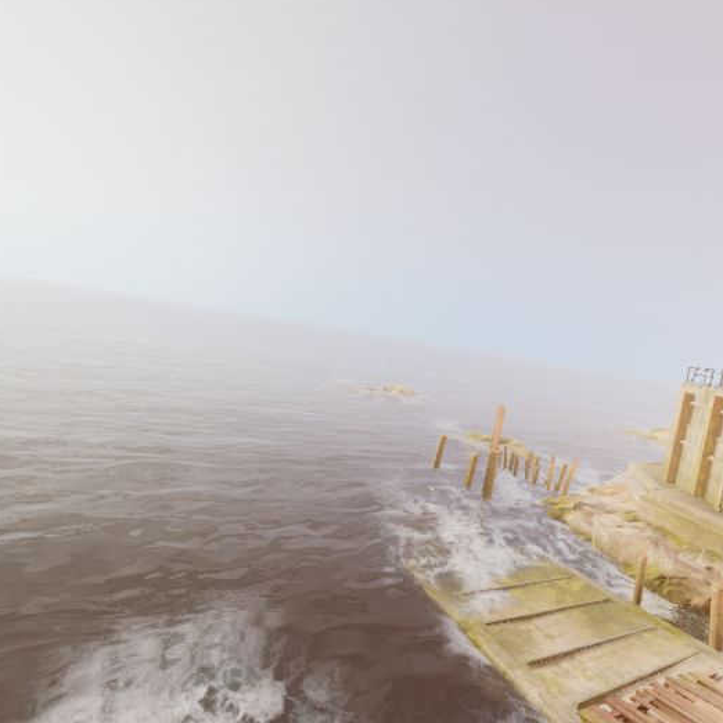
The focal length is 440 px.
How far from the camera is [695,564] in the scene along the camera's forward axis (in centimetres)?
1584

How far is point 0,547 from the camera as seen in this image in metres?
15.5

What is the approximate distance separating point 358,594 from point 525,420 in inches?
2023

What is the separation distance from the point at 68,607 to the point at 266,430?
22498 millimetres

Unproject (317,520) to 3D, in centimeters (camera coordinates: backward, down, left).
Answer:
(-2064, 743, 195)

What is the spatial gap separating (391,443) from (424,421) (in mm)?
12794

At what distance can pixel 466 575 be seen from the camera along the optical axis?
1587 cm

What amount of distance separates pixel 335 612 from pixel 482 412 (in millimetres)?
51965

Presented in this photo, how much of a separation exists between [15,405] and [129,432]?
945 cm

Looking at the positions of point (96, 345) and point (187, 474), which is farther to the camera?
point (96, 345)

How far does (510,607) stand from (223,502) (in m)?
13.5

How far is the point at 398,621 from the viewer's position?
14.1 metres

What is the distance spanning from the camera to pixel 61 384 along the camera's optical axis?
41098 millimetres

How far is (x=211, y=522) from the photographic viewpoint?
62.5ft

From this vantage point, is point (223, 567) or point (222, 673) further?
point (223, 567)

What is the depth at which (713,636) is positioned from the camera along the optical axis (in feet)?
42.0

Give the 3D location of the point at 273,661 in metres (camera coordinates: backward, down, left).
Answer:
(-11.76, 7.96, 2.28)

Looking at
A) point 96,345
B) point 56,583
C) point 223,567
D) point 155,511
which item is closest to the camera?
point 56,583

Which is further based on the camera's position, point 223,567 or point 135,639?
point 223,567

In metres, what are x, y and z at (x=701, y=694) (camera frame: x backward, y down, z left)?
(-10.34, 8.35, -8.51)

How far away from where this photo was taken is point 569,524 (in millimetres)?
21095

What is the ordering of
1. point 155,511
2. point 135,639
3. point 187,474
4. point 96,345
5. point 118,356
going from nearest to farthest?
point 135,639
point 155,511
point 187,474
point 118,356
point 96,345

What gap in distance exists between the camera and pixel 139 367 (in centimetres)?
5637
